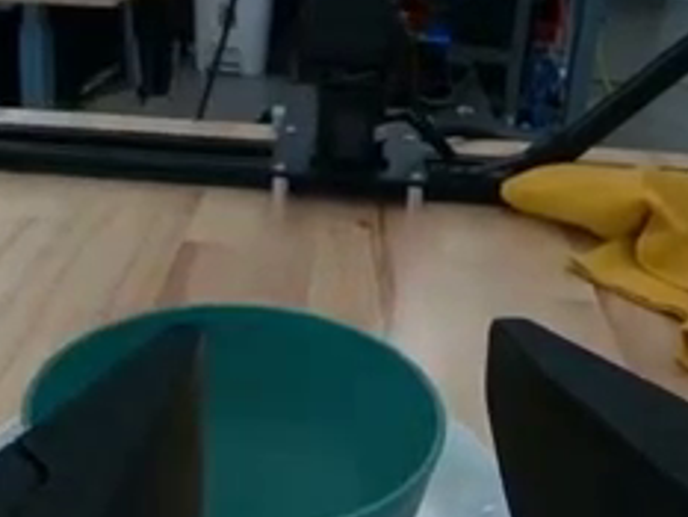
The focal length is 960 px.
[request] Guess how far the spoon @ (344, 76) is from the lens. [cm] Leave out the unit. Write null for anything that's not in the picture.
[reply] null
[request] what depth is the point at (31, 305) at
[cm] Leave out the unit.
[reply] 57
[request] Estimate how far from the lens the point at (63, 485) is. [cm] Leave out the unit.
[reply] 7
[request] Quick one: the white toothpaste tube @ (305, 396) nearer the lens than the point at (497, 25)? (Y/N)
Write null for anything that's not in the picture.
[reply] null
